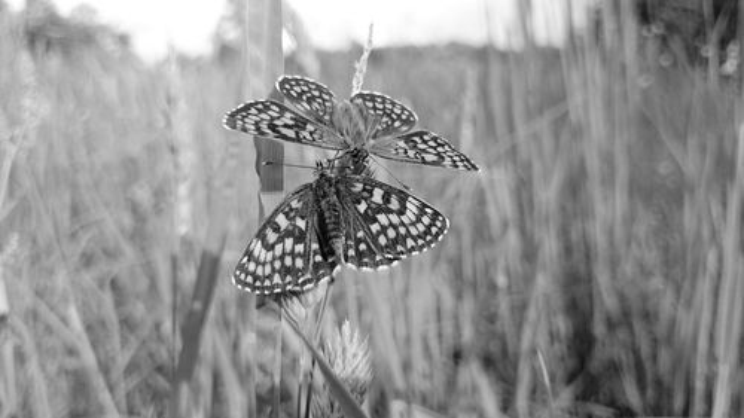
**Question:** Checking: how far is the butterfly at pixel column 345, row 124 from my camera right now? In centimeters, please. Reply in plain English.
**Answer:** The butterfly at pixel column 345, row 124 is at a depth of 15.2 cm.

**Question:** How far away does point column 357, row 243 sit from the point where this was shot? In centimeters, please. Reply in plain English.
**Answer:** The camera sees point column 357, row 243 at a depth of 16.5 cm.

**Question:** Give me the depth of point column 423, row 231. In centimeters, please. Reply in plain English.
**Answer:** The depth of point column 423, row 231 is 16.9 cm.

**Question:** Determine whether point column 395, row 124 is located at a distance greater than 27 cm from the camera.
**Answer:** No

